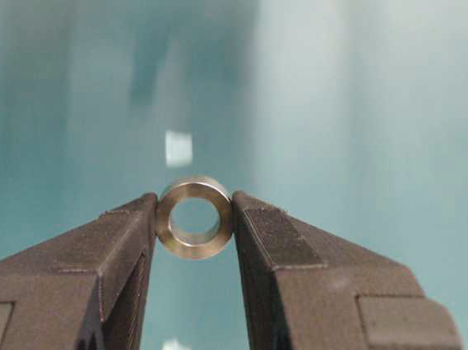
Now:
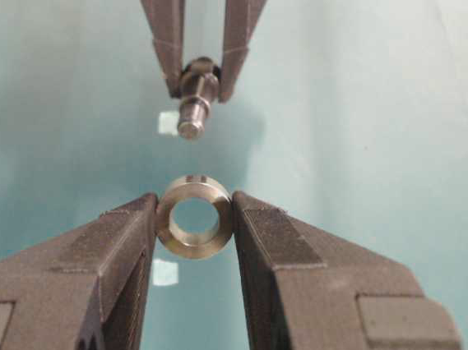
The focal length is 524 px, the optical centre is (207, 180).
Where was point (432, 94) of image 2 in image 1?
out of view
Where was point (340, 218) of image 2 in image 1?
[394, 114]
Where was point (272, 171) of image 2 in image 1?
[321, 64]
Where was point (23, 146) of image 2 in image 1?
[54, 50]
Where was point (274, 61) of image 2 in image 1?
out of view
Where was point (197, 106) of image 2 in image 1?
moved
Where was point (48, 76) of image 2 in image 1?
out of view
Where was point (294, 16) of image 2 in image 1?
out of view
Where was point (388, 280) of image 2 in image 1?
on the gripper
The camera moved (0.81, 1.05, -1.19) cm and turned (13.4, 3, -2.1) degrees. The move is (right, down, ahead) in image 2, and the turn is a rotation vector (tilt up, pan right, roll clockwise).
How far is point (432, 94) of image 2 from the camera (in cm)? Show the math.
In image 1: out of view, so can't triangulate
Depth ≈ 29.0 cm
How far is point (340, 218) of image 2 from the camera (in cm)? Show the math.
In image 1: (394, 114)
Lens distortion: small
With the camera's turn undone = (394, 114) rotated by (-13.4, -3, 2.1) degrees = (363, 243)
Parallax in y = 243 - 218 = 25 px
Pixels from centre = 243 - 180 = 63 px
Depth = (focal length × move down - pixels from centre × move ahead) / parallax = (524 × 1.05 - 63 × (-1.19)) / 25 = (550.2 - (-74.97)) / 25 = 625.17 / 25 = 25.0 cm
